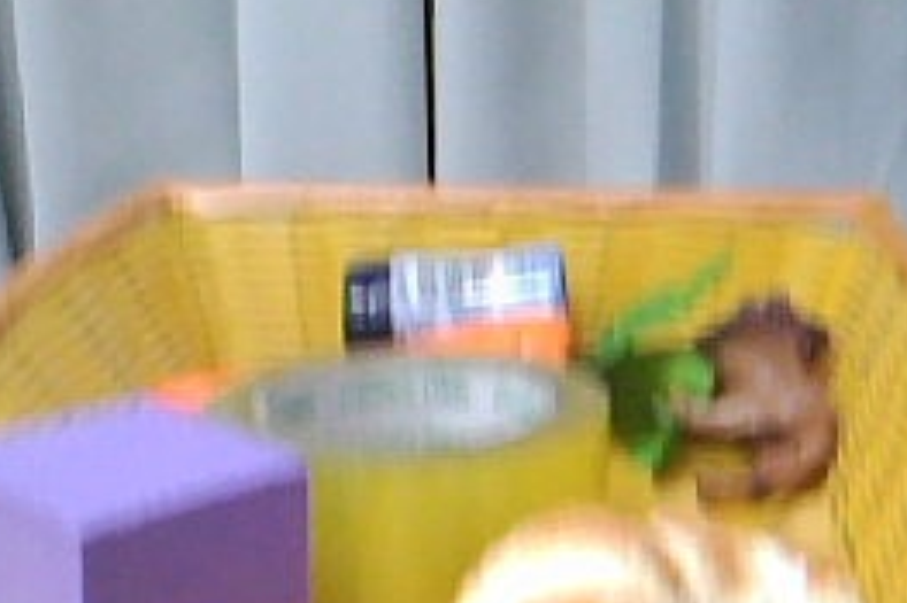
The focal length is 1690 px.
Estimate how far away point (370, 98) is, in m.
0.76
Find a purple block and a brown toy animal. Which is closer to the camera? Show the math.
Purple block: pixel (139, 515), depth ≈ 33.9 cm
Brown toy animal: pixel (770, 353), depth ≈ 55.9 cm
Compare the depths: 33.9 < 55.9
Closer to the camera: purple block
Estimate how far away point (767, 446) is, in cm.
52.9
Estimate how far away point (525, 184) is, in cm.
77.2
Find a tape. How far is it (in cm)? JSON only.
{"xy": [494, 439], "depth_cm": 44.3}
